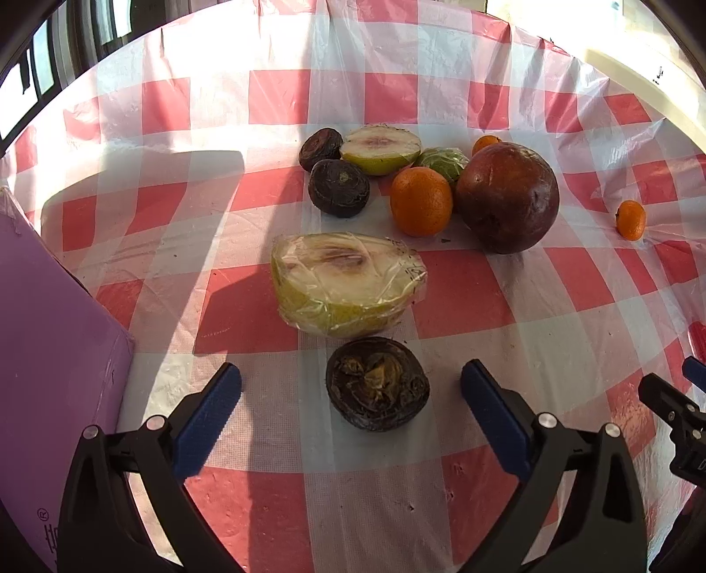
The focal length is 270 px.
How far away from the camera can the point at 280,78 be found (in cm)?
17.7

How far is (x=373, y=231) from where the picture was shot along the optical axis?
0.544ft

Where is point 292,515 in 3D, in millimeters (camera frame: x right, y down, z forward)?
(-24, 90, 79)

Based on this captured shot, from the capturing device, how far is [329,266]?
105mm

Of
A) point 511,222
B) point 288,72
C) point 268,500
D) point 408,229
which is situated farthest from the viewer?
point 288,72

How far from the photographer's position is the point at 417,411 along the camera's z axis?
9.3 cm

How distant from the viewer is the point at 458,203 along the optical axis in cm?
14.7

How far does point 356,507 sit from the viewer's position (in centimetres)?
8.2

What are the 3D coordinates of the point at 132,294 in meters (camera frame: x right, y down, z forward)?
(-0.149, 0.003, 0.141)

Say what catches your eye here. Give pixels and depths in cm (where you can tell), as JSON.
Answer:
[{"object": "wrapped green fruit", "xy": [444, 162], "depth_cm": 16.5}, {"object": "big dark red fruit", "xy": [508, 197], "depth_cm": 11.9}, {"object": "dark shrivelled fruit", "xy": [377, 384], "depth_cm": 9.2}, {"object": "small orange", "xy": [631, 219]}, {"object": "purple box", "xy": [53, 353]}]

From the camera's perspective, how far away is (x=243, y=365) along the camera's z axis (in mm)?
117

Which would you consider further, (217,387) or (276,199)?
(276,199)

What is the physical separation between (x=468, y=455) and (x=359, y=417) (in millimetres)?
53

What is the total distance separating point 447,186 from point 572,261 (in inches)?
4.71

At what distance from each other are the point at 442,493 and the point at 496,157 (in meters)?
0.165

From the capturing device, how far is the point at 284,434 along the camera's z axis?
10.0cm

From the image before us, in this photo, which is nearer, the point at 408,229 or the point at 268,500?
the point at 268,500

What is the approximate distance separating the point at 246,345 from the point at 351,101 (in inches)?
8.77
